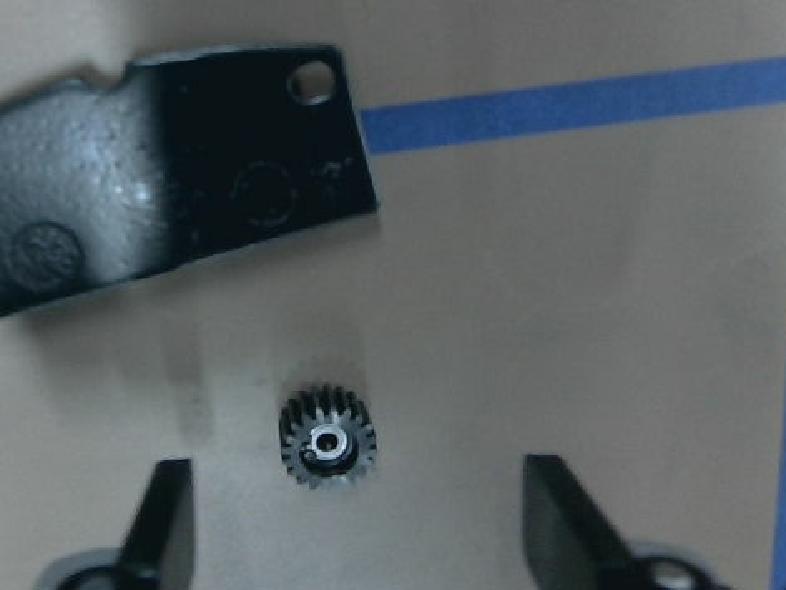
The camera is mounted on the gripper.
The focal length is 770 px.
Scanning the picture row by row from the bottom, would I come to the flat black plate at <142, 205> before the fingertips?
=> No.
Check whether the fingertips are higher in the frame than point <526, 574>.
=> Yes.
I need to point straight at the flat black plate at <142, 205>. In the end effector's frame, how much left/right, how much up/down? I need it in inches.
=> It's 1.8in to the left and 2.3in up.
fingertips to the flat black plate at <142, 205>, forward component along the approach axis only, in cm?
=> Approx. 0.9cm.
